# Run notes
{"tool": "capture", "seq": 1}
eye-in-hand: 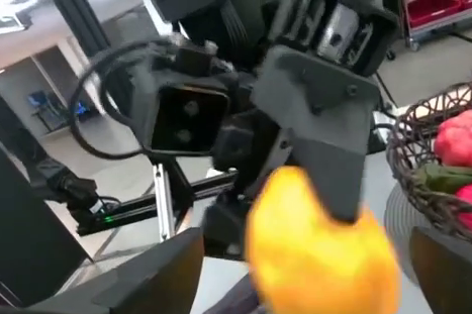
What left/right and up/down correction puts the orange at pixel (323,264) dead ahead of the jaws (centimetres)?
Right: 0.7 cm, down: 1.0 cm
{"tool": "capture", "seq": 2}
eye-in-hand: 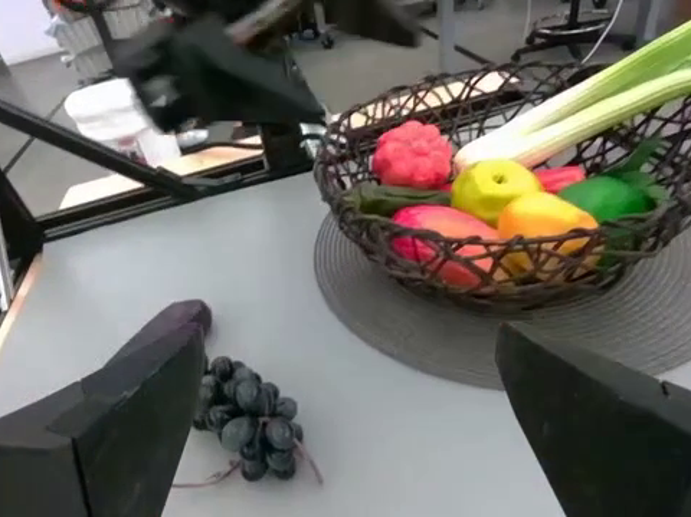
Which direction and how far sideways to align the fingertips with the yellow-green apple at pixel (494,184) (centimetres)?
Right: 14.4 cm
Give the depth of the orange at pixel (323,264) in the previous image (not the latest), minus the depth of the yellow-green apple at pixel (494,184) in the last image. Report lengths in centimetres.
-26.6 cm
